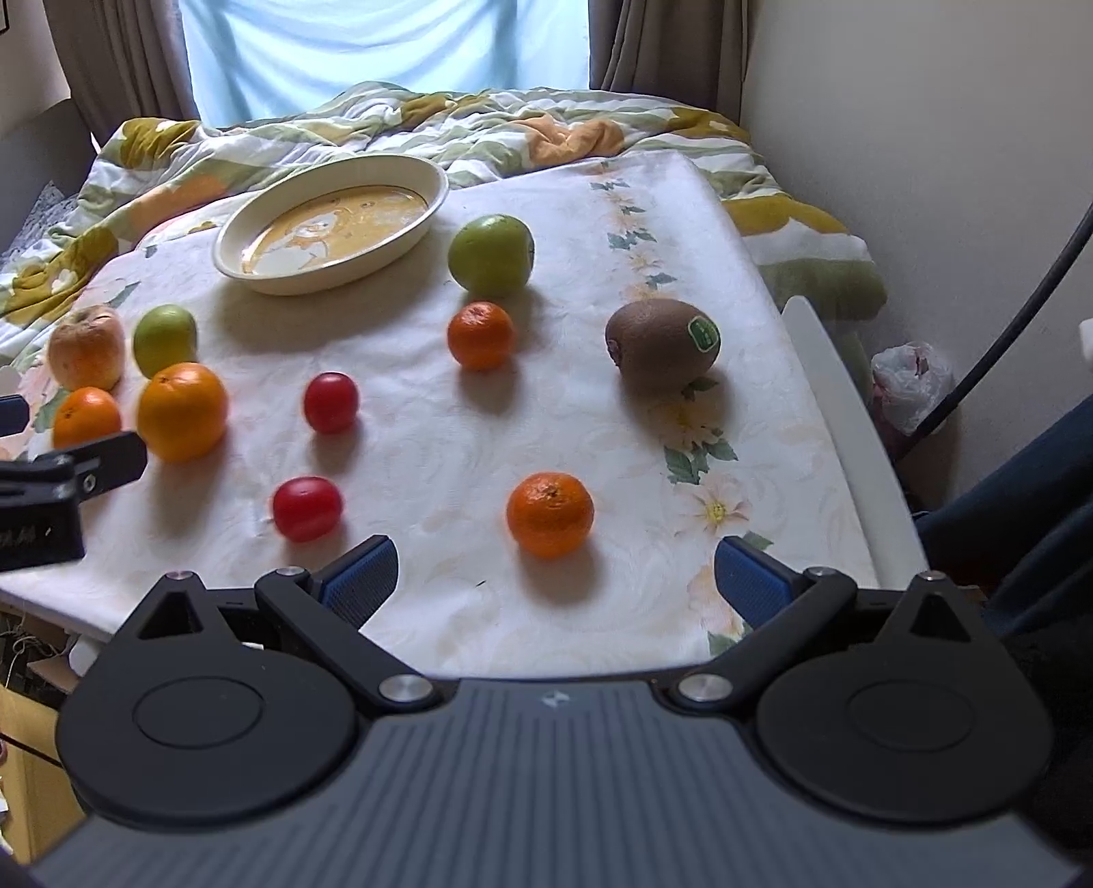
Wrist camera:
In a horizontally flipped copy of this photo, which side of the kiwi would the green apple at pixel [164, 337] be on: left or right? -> right
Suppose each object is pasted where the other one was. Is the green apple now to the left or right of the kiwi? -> right
